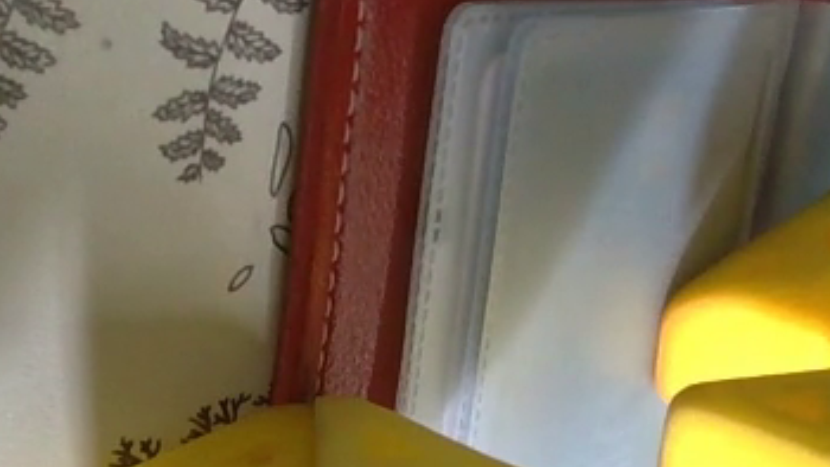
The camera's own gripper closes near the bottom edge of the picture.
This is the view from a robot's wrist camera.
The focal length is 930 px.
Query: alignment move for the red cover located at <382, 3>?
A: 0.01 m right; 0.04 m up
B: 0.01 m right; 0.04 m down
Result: A
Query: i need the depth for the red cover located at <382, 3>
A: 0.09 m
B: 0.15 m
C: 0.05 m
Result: A
